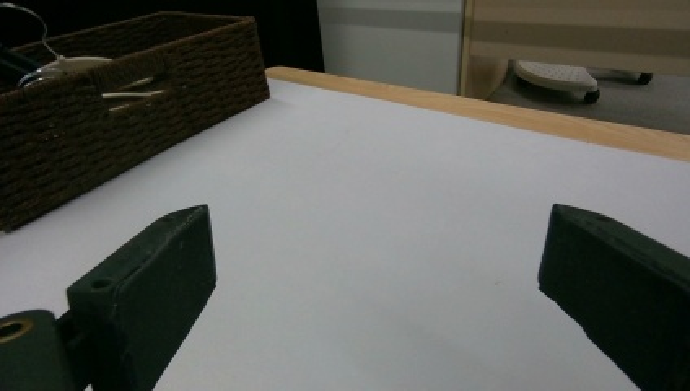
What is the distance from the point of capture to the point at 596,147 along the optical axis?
14.10 inches

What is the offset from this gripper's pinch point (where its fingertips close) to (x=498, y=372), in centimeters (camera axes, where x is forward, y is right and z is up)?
(8.9, 8.0, -9.5)

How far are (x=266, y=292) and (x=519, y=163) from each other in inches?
10.67

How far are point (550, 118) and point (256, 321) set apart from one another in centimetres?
43.0

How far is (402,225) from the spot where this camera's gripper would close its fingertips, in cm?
19.9

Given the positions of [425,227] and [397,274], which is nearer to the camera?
[397,274]

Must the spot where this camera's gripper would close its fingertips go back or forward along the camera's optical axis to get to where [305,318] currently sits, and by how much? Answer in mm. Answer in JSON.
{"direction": "forward", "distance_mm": 133}

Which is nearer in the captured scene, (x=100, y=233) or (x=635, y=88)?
(x=100, y=233)

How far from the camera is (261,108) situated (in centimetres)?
54.2

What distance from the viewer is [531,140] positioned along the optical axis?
15.02 inches

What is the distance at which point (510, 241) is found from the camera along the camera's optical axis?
0.908 feet

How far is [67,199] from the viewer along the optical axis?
1.288 feet

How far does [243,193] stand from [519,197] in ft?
0.88

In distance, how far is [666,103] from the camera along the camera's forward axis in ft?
5.09

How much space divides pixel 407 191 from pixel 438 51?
52.58 inches

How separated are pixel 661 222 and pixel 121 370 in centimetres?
35.4

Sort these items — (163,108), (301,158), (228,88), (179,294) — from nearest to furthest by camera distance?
(179,294) → (301,158) → (163,108) → (228,88)

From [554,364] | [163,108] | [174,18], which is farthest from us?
[174,18]

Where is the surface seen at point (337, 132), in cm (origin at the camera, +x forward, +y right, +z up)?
(45.0, -0.9, 7.9)

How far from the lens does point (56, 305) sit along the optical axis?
27.9 centimetres

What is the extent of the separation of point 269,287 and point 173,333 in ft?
0.67

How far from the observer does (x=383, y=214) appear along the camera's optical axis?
1.048 ft

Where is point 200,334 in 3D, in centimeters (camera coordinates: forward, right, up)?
(24.4, -10.0, -9.7)

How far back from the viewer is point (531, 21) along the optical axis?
1246mm

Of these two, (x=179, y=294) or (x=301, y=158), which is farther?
(x=301, y=158)

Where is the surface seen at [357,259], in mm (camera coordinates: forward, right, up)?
(281, 10, -51)

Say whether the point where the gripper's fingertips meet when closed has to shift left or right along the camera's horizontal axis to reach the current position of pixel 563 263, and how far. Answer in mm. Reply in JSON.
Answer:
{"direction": "right", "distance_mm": 44}
